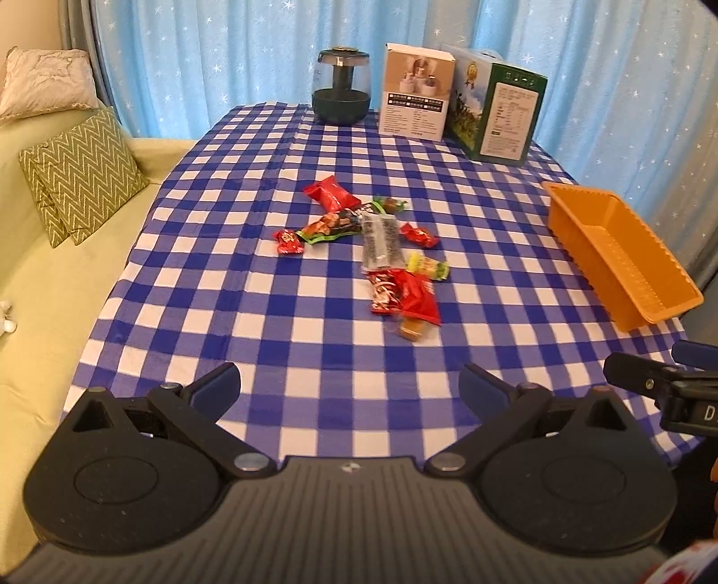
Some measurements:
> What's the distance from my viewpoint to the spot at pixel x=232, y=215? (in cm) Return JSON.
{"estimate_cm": 41.7}
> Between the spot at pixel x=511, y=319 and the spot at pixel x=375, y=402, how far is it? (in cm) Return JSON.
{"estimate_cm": 18.0}
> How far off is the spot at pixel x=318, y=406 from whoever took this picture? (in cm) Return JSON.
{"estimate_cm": 25.9}
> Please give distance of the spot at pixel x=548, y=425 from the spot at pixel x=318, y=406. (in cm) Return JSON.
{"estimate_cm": 20.9}
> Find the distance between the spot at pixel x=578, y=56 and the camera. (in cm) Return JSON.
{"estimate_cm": 61.2}
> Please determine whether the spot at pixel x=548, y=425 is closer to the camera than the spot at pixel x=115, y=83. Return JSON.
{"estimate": true}
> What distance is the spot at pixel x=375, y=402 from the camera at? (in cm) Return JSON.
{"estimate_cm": 26.5}
